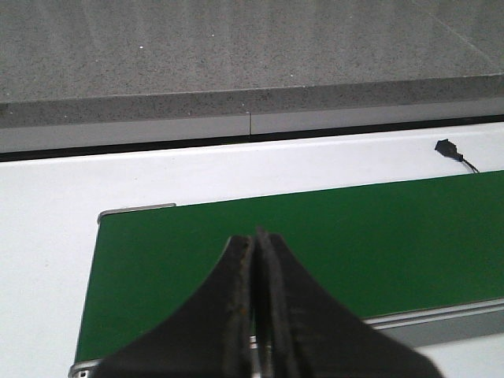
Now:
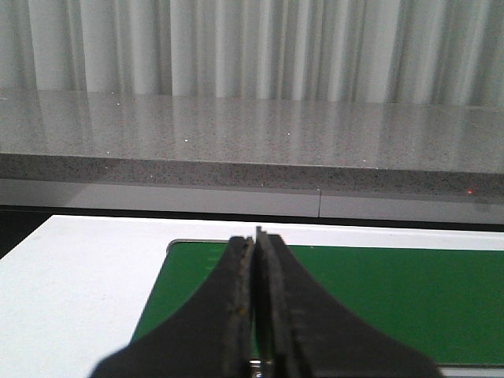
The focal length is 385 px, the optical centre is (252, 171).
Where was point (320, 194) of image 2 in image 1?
[249, 115]
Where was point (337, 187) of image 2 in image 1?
[266, 108]
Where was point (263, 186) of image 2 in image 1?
[190, 114]
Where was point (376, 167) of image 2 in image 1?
[304, 85]
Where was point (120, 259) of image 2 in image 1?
[53, 215]
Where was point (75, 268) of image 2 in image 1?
[10, 234]
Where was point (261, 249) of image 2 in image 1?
on the gripper
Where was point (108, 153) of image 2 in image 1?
[8, 94]
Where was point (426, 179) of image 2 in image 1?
[351, 91]
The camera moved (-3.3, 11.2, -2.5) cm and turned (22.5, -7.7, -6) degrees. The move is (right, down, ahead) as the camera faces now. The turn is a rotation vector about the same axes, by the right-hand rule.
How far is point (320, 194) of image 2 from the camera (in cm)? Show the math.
Same point in image 1: (249, 115)
Lens distortion: small
With the camera's turn undone = (249, 115) rotated by (-22.5, 7.7, 6) degrees = (300, 272)
Parallax in y = 272 - 194 = 78 px
Pixels from centre = 272 - 171 = 101 px
Depth = (focal length * move down - pixels from centre * move ahead) / parallax = (385 * 11.2 - 101 * (-2.5)) / 78 = (4312 - (-252.5)) / 78 = 4564.5 / 78 = 58.5 cm
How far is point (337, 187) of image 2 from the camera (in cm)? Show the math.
Same point in image 1: (266, 108)
Lens distortion: small
With the camera's turn undone = (266, 108) rotated by (-22.5, 7.7, 6) degrees = (318, 266)
Parallax in y = 266 - 187 = 79 px
Pixels from centre = 266 - 171 = 95 px
Depth = (focal length * move down - pixels from centre * move ahead) / parallax = (385 * 11.2 - 95 * (-2.5)) / 79 = (4312 - (-237.5)) / 79 = 4549.5 / 79 = 57.6 cm
